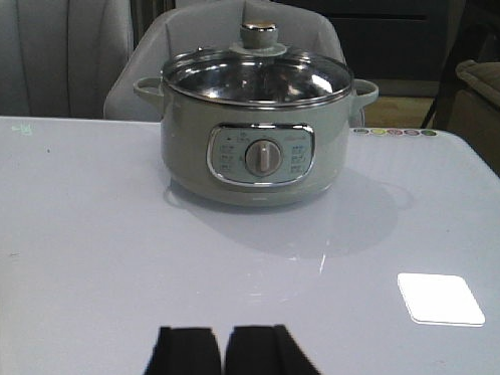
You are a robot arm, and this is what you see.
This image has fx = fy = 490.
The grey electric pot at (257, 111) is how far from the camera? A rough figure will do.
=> around 53 cm
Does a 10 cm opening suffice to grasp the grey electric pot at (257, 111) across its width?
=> nope
